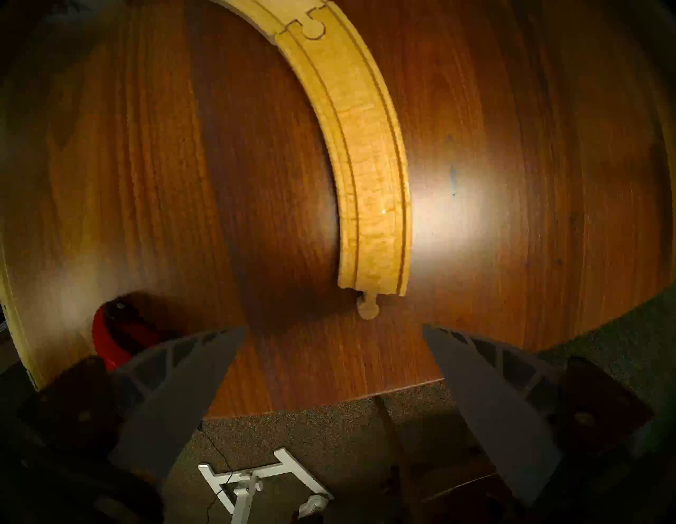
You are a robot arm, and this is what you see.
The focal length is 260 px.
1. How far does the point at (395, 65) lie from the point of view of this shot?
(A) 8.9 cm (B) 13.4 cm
B
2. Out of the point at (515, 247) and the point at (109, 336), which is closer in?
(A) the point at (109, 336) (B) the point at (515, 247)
A
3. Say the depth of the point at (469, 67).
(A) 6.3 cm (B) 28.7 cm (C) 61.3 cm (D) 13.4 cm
D
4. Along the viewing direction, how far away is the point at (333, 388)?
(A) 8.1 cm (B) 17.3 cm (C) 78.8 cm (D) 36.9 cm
B
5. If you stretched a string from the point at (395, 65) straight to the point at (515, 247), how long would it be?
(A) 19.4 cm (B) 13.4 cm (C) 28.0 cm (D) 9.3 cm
B
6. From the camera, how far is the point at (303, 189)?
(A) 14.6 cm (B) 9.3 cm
A
